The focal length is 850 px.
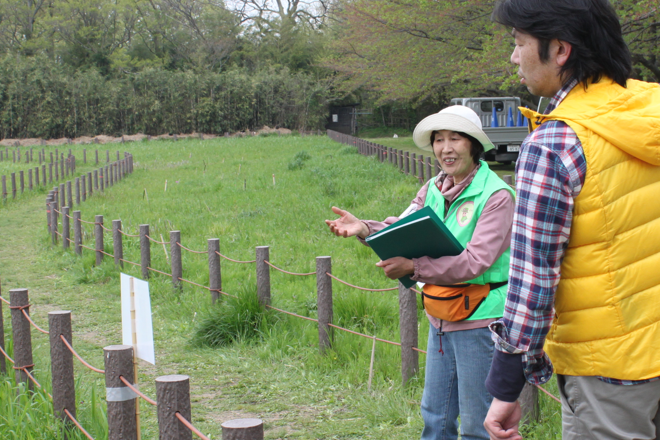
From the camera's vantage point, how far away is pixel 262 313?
690cm

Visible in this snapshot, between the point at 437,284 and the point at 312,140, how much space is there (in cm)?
3678

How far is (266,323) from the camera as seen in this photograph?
6810mm

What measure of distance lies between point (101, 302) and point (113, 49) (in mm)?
43862

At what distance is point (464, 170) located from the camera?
3.17 metres

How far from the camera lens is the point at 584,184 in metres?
1.90

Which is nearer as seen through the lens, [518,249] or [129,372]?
[518,249]

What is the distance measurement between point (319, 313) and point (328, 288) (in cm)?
21

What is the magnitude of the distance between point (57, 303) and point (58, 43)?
42832mm

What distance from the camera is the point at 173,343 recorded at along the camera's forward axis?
6.97m

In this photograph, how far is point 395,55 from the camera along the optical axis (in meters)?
20.4

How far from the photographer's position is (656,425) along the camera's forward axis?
2067mm

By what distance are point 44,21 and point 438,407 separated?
49.3 m

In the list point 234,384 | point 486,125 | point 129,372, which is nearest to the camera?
point 129,372

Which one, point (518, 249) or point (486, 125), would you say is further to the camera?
point (486, 125)

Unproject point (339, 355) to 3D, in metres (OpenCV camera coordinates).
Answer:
(0.07, 0.96, 6.00)

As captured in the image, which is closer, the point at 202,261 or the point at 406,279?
the point at 406,279

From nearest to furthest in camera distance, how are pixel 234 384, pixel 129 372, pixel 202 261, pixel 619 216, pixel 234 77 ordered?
pixel 619 216, pixel 129 372, pixel 234 384, pixel 202 261, pixel 234 77

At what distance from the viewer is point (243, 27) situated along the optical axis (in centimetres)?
5338

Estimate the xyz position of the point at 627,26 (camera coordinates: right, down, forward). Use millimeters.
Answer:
(4146, -2707, 11641)

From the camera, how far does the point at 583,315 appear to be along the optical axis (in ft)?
6.34

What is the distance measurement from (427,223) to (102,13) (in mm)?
49693

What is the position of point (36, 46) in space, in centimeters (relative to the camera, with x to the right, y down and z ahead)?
(-1612, -954, 4813)
